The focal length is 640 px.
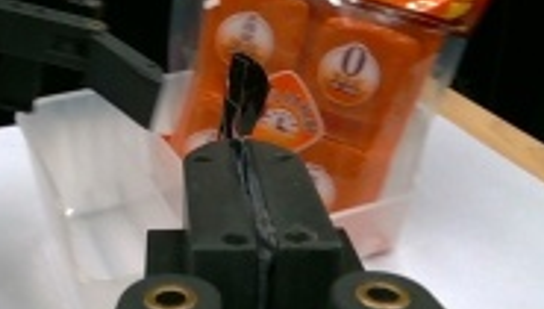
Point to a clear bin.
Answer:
[101,180]

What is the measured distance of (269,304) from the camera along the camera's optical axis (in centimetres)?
7.9

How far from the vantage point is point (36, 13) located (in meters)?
0.24

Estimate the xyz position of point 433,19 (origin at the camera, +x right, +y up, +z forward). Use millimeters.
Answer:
(91, 78, 383)

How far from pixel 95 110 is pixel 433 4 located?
8.72 inches

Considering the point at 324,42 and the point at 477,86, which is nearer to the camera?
the point at 324,42

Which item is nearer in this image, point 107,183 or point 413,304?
point 413,304

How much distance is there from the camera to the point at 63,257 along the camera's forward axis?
0.41m

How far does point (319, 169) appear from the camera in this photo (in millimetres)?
416

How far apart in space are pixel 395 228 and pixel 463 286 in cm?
5.3

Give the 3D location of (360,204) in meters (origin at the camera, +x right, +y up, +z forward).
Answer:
(0.055, -0.032, 0.423)

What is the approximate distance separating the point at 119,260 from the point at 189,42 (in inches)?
5.94

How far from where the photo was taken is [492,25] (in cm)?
156.6

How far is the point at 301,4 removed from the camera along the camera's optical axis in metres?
0.39

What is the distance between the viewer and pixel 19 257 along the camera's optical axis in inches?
15.95

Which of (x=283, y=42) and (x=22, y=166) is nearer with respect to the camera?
(x=283, y=42)

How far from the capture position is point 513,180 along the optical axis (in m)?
0.52

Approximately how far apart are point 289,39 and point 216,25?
0.159ft
